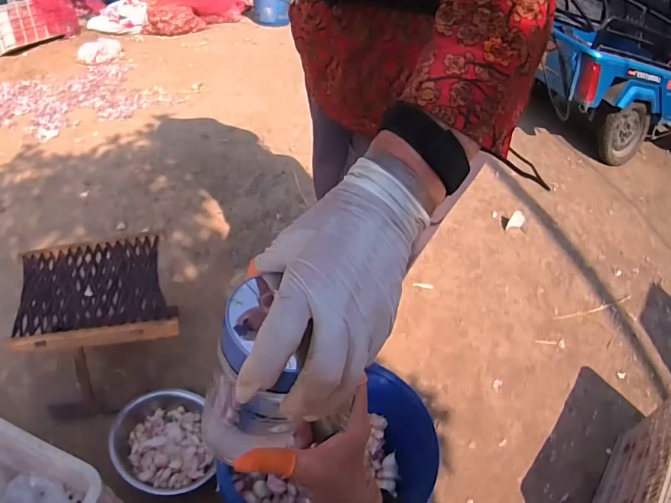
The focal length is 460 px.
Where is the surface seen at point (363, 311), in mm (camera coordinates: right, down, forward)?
(16, 32, 249)

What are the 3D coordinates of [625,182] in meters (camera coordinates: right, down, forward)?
(1.563, -0.349, 2.055)

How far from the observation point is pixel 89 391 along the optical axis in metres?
0.88

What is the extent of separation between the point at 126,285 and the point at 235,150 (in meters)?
1.07

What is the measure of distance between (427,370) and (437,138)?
970mm

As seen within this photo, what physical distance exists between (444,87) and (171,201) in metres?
1.36

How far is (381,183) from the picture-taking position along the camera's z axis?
27.4cm

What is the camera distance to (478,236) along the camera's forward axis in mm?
1588

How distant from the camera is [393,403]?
0.70 meters

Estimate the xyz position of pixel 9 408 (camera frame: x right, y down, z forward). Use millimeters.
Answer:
(-759, 391, 856)

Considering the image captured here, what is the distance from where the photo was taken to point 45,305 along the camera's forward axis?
0.75m

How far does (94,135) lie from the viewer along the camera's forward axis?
5.689ft

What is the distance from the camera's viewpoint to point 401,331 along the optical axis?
1.26 m

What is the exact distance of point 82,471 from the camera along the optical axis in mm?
523

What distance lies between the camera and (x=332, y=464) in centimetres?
31.2
